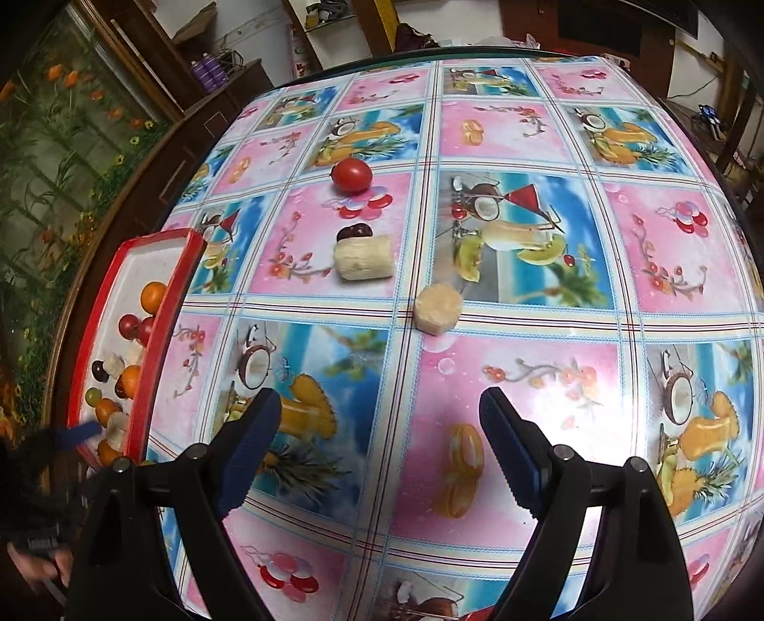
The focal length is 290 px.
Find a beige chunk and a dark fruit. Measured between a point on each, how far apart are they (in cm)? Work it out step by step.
Beige chunk: pixel (439, 303), depth ≈ 16.0 cm
Dark fruit: pixel (128, 324), depth ≈ 24.0 cm
Difference across the image ≈ 31.2 cm
Depth difference = 24.0 - 16.0 = 8.0 cm
Distance = √(difference across the image² + depth difference²) = √(31.2² + 8.0²) = 32.2 cm
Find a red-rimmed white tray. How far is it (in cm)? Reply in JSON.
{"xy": [168, 257], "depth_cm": 29.6}
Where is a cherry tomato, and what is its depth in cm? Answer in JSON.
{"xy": [351, 175], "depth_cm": 22.2}
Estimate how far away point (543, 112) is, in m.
0.23
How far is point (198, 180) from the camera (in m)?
0.36
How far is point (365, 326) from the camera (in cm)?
18.8
